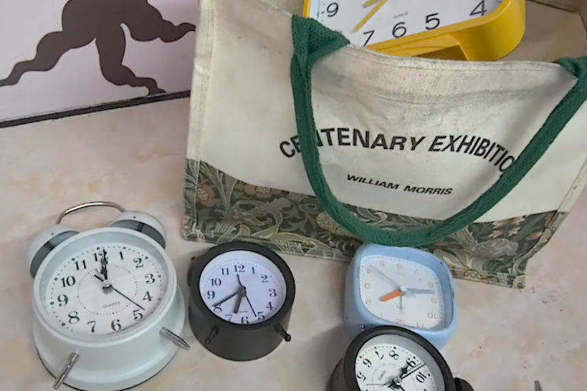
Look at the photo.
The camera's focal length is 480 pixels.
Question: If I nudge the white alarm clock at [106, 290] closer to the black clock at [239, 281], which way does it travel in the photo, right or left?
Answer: Right

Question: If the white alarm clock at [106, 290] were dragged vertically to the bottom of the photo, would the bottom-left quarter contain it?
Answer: Yes

